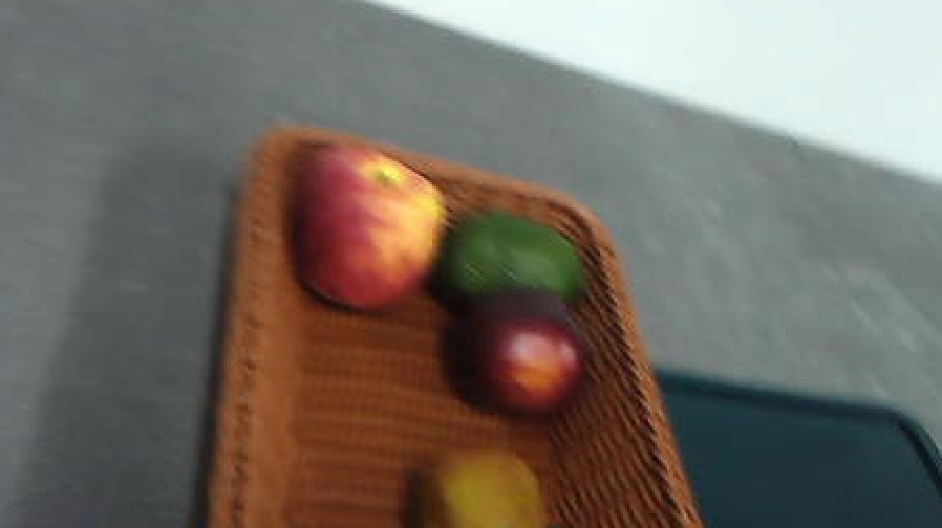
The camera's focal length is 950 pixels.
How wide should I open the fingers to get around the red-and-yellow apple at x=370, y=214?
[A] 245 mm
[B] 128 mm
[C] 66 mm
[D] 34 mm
C
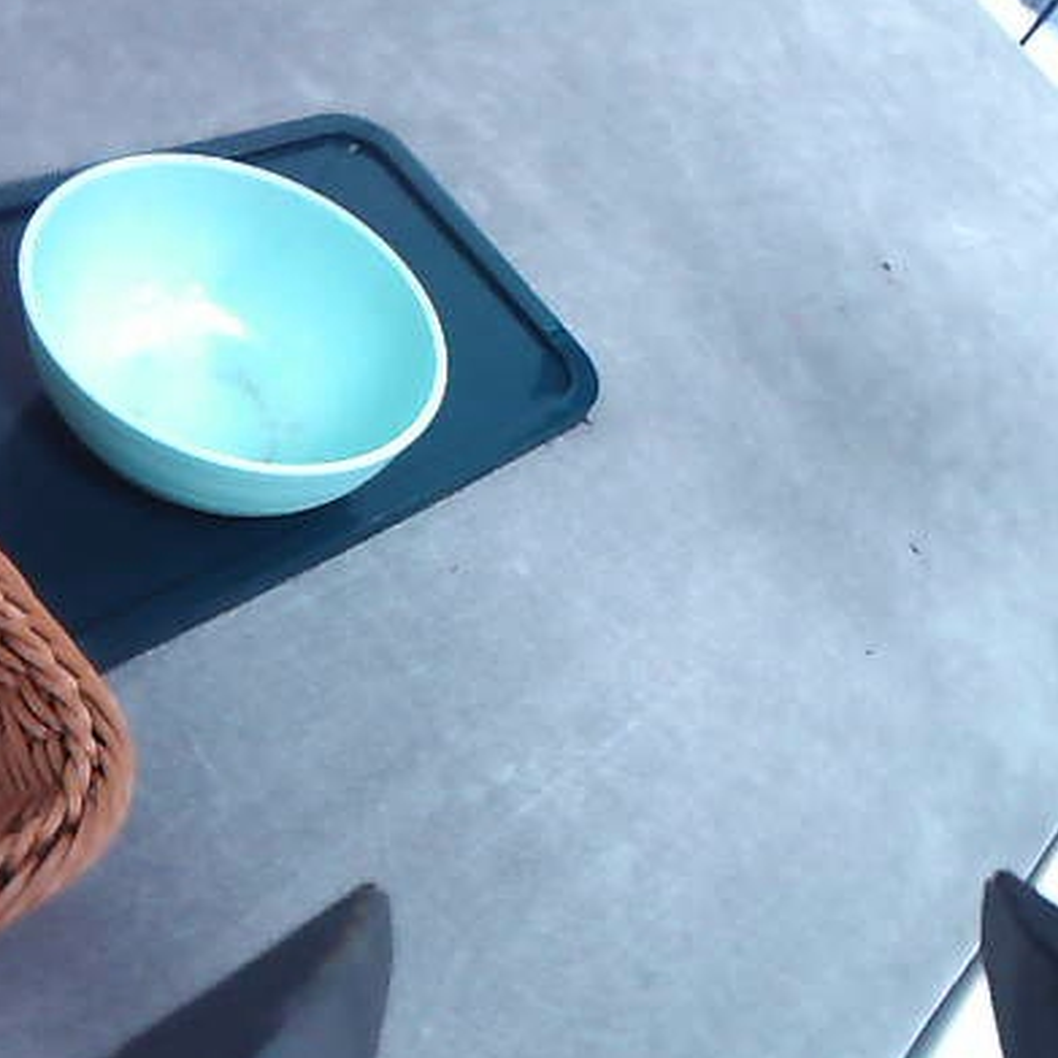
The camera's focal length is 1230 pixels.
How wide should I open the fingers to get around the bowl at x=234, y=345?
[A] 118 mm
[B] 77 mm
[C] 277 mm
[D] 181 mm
A
